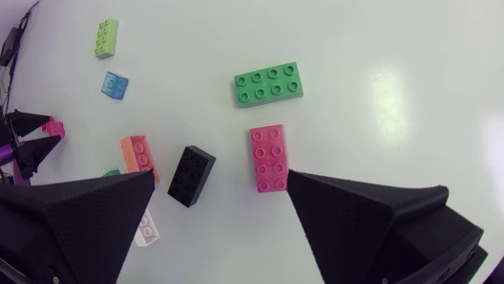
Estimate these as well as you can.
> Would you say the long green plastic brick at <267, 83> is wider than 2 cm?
yep
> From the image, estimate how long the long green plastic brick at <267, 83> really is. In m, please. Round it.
0.06
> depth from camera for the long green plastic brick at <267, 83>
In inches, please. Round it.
8
